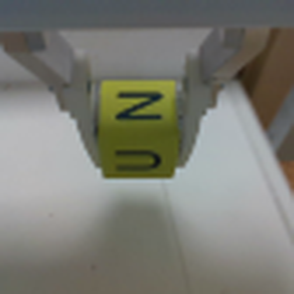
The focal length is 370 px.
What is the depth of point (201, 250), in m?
0.217
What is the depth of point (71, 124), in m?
0.263
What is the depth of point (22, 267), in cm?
20.0
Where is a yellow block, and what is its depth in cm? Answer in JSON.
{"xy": [138, 131], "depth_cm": 17.5}
